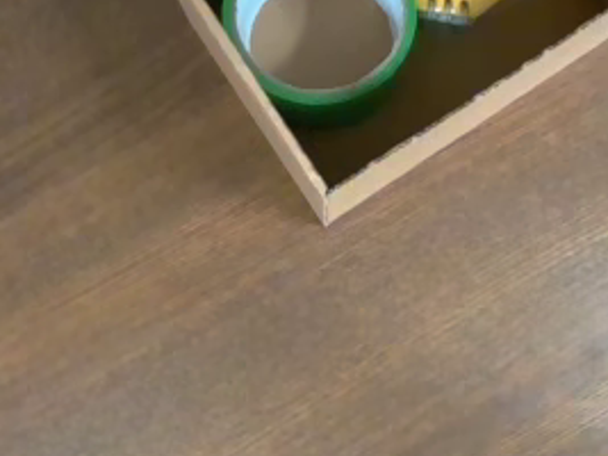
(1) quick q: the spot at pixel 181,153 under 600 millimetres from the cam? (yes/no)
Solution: Yes
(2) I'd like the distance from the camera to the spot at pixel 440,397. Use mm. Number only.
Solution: 369
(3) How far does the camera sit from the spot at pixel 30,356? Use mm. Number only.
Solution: 379
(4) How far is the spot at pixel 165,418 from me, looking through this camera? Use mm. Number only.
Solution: 373
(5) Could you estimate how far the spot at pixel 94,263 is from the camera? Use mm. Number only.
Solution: 382
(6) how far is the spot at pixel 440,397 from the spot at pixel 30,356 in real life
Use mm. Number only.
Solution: 208
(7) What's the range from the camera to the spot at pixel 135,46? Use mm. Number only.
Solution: 393
